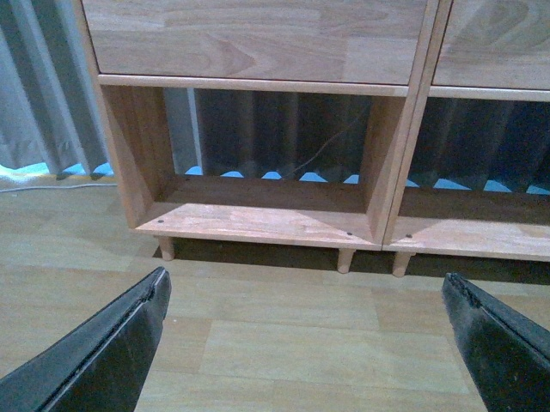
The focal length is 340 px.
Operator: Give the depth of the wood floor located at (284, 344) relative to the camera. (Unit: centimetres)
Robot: Somewhere near 68.9 centimetres.
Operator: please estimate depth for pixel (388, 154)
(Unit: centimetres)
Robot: Somewhere near 69.2 centimetres.
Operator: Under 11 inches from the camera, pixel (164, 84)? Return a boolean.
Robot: false
